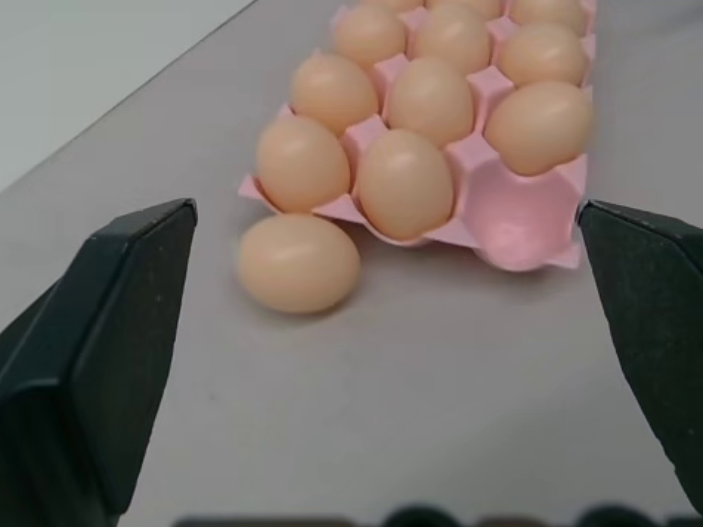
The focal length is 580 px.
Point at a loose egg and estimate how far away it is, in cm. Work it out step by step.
Location: (296, 263)
Opposite edges: (238, 264), (359, 264)
Span in the image = 359 - 238 = 121 px
Real span ≈ 4.6 cm
Depth = focal length × real span / span in the image = 580 × 4.6 / 121 = 22.0 cm
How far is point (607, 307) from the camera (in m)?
0.095
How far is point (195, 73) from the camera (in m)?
0.346
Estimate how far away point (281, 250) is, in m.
0.213
